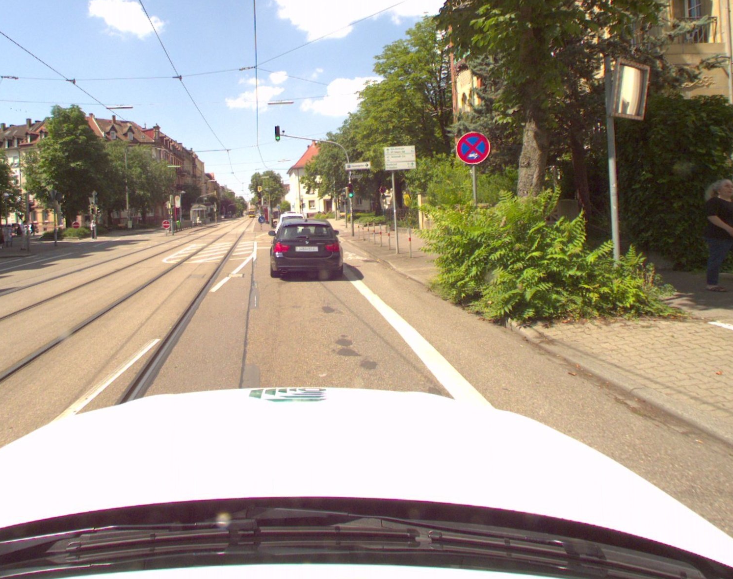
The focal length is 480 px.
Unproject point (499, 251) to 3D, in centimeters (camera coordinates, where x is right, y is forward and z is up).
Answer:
(184, 736, 59)

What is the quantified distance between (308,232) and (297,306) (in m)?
3.64

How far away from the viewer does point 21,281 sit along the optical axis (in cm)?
1197

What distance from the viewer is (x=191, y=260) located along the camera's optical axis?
15.8 metres

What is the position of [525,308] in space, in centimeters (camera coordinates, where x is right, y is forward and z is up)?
(201, 690, -19)

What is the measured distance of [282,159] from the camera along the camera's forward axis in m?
59.5

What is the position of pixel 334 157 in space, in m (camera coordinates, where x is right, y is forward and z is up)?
(-3.36, 46.31, 12.95)

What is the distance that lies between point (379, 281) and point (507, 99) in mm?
4698

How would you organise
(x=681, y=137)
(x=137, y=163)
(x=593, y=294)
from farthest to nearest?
(x=137, y=163) → (x=681, y=137) → (x=593, y=294)

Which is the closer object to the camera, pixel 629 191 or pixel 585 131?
pixel 629 191

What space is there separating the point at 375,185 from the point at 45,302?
127 ft

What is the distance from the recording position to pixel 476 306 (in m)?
7.75

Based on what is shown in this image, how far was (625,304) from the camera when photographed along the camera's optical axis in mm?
6792

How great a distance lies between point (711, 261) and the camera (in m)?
8.16

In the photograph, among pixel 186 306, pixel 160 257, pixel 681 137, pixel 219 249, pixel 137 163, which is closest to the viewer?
pixel 186 306

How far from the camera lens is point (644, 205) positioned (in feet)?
32.6

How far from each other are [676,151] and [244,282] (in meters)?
8.65

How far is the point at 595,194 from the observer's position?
625 inches

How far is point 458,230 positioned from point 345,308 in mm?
2117

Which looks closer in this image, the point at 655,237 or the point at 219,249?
the point at 655,237

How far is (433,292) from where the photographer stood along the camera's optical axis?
9527 mm

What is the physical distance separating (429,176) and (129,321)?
61.9 ft

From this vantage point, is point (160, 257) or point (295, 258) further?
point (160, 257)
